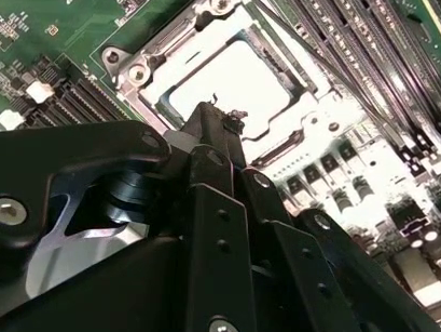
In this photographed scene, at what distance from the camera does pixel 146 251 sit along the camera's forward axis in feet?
0.270

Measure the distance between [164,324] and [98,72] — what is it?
14.4 cm

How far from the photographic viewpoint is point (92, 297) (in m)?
0.067

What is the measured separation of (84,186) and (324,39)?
0.131 m

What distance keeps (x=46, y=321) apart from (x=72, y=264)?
5.23 inches

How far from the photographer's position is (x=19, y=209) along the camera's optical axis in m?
0.072

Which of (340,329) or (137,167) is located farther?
(137,167)

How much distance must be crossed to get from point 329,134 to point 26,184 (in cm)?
16.4

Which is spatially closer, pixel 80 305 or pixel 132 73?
pixel 80 305

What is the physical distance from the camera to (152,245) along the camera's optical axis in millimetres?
85

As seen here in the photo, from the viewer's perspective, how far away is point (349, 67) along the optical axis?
192 mm

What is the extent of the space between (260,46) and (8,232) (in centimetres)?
14.2

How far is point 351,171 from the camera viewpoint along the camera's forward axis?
222 mm

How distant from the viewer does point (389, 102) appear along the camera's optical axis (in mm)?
203

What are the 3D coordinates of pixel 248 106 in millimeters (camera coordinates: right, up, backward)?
(12, 27, -194)

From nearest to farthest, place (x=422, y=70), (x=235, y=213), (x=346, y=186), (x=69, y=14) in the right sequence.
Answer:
(x=235, y=213)
(x=69, y=14)
(x=422, y=70)
(x=346, y=186)

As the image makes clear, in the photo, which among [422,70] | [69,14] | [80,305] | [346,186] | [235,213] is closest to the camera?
[80,305]

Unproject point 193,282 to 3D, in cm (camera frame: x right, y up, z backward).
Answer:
(-0.5, -1.9, -7.2)

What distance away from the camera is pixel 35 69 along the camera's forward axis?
18.4 cm

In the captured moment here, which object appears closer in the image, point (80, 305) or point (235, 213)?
point (80, 305)

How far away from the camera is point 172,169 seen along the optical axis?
0.377 feet

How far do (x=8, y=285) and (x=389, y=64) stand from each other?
17.8 centimetres

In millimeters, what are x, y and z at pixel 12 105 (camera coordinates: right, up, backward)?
(-91, 27, -179)
